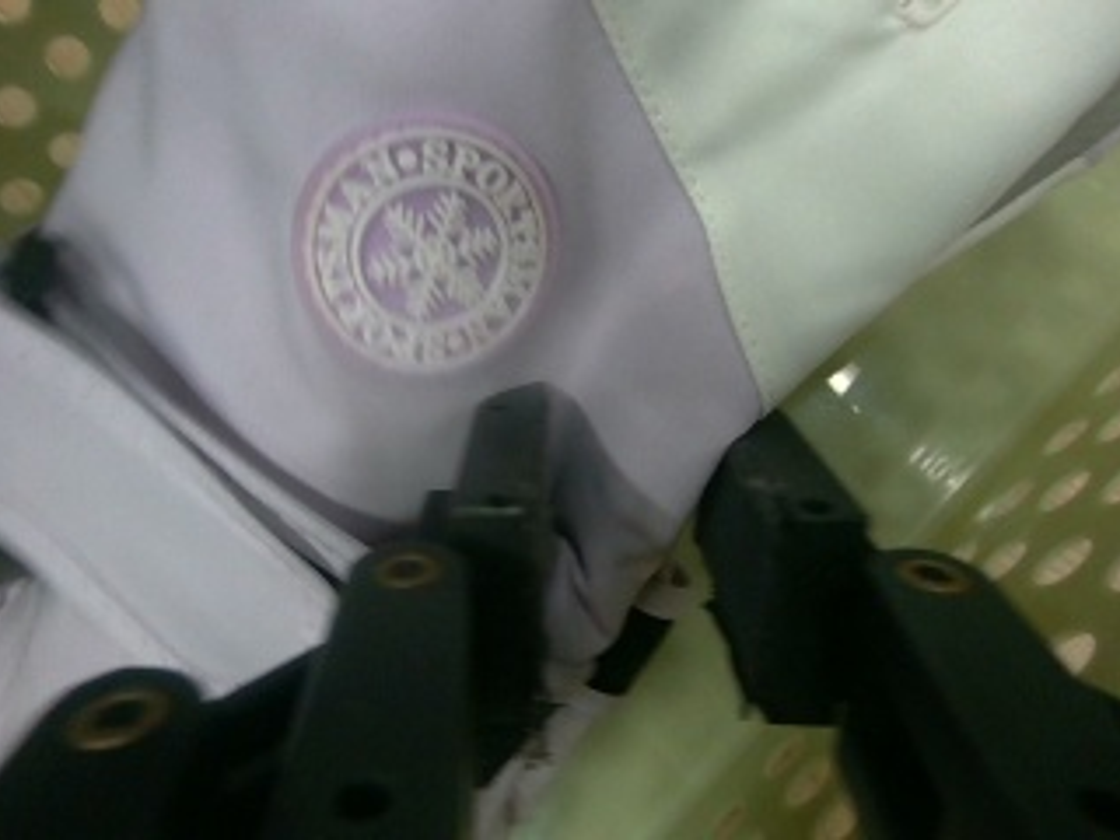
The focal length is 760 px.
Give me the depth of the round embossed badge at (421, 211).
Approximately 87 millimetres
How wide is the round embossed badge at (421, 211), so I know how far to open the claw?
Approximately 29 millimetres
